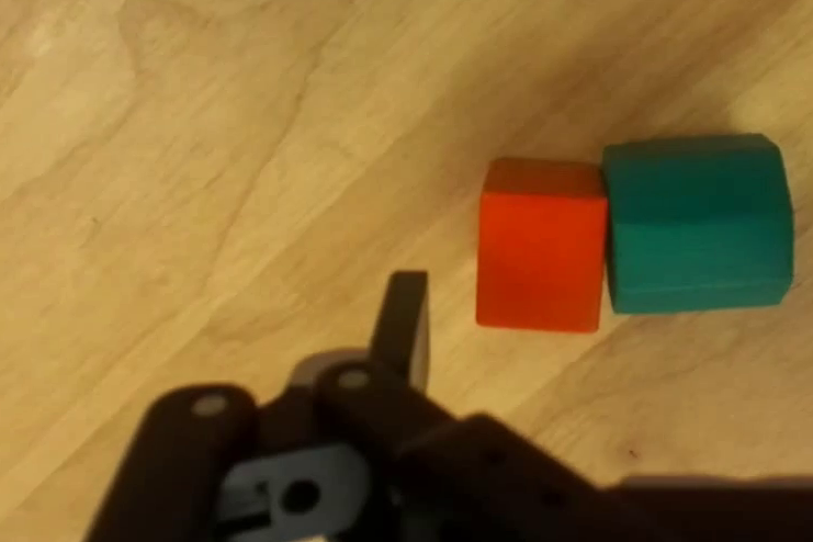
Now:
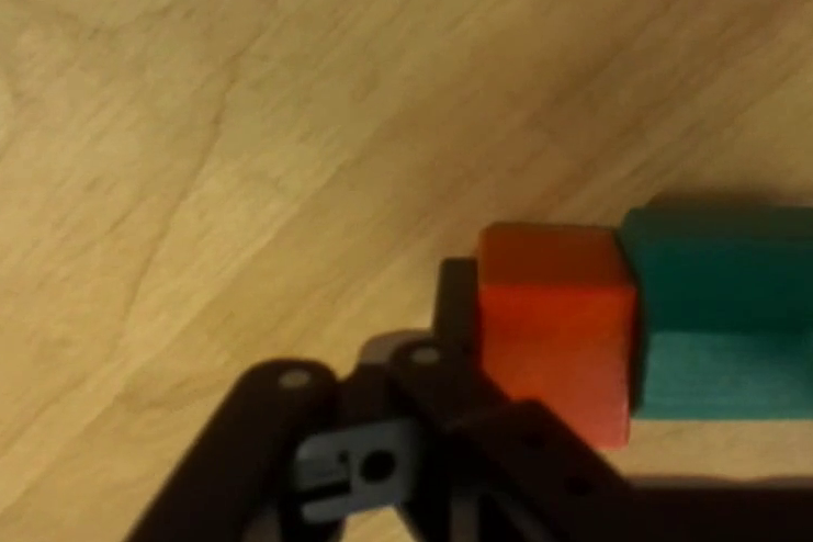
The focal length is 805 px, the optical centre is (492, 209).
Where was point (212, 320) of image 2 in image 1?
[285, 265]
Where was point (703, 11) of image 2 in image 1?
[698, 18]
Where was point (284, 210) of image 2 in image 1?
[350, 173]
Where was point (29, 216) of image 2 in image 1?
[141, 172]
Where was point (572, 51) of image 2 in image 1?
[590, 47]
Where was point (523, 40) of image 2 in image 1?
[551, 37]
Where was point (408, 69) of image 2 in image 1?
[457, 59]
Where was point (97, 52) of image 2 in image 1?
[207, 38]
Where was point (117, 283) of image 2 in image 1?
[209, 231]
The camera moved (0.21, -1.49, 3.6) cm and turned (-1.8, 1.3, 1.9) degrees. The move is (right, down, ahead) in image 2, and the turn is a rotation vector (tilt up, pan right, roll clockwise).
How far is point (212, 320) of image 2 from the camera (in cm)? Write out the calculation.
In image 1: (285, 265)
Lens distortion: small
Corrected for the turn = (285, 265) rotated by (1.8, -1.3, -1.9) degrees = (267, 247)
Shift in y = 247 - 320 = -73 px
Pixels from centre = 247 - 209 = 38 px
Depth = (focal length × move down - pixels from centre × move ahead) / shift = (805 × (-1.49) - 38 × 3.6) / (-73) = (-1199.45 - 136.8) / (-73) = -1336.25 / (-73) = 18.3 cm
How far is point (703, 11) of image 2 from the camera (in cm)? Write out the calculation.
In image 1: (698, 18)
Lens distortion: small
Corrected for the turn = (698, 18) rotated by (1.8, -1.3, -1.9) degrees = (673, -14)
Shift in x = 673 - 703 = -30 px
Pixels from centre = 673 - 492 = 181 px
Depth = (focal length × move right - pixels from centre × move ahead) / shift = (805 × 0.21 - 181 × 3.6) / (-30) = (169.05 - 651.6) / (-30) = -482.55 / (-30) = 16.1 cm
